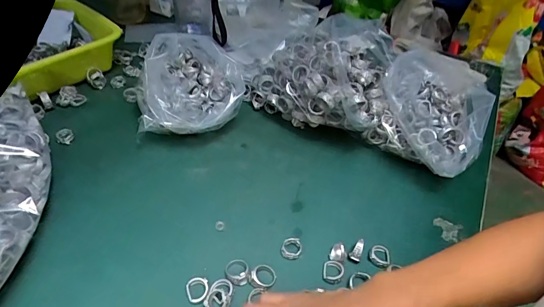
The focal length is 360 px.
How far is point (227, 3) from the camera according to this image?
73.1 centimetres

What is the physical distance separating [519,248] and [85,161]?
50.3 centimetres

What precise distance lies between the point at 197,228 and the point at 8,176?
211mm

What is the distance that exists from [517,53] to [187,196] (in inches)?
53.38

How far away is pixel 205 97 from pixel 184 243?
0.226m

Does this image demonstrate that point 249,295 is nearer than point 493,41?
Yes

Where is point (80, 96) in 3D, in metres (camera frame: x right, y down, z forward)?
(-0.301, -0.090, 0.565)

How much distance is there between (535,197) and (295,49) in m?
1.383

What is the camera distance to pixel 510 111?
1.482 meters

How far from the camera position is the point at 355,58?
0.502m

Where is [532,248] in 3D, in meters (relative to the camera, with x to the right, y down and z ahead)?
(0.231, 0.084, 0.319)

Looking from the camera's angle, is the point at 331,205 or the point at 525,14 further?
the point at 525,14

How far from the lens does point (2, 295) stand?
0.353m

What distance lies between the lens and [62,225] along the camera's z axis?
0.415m

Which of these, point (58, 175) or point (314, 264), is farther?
point (58, 175)

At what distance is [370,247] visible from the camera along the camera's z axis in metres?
0.408

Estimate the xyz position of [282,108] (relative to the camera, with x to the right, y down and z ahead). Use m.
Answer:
(0.015, -0.068, 0.545)

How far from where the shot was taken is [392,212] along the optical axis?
17.61 inches

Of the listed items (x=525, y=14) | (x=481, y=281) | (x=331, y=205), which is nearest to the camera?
(x=481, y=281)

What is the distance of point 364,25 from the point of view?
0.480 meters

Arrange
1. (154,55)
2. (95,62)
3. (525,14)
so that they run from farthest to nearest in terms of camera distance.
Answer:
(525,14) → (95,62) → (154,55)

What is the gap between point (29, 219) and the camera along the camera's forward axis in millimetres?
385

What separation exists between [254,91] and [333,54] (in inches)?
6.22
